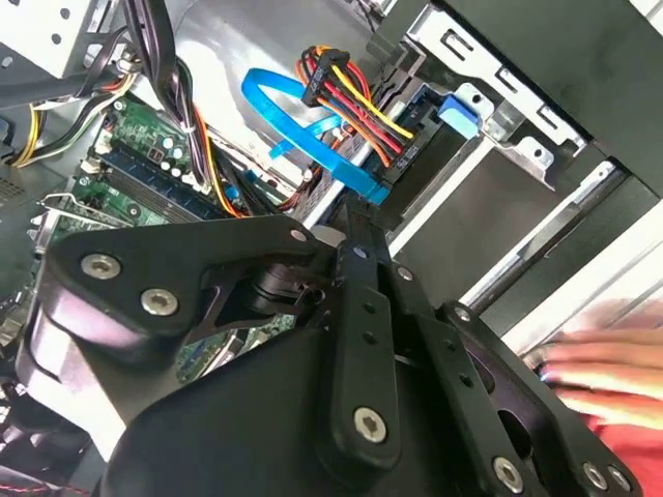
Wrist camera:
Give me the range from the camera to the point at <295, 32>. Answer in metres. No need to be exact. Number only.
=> 0.29
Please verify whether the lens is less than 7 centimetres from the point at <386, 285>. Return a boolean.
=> False
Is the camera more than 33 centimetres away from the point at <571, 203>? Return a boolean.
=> False
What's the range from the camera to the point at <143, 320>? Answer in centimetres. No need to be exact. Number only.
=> 7
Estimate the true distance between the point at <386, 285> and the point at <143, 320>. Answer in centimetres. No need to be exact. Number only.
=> 7
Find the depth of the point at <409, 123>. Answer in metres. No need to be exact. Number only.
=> 0.17
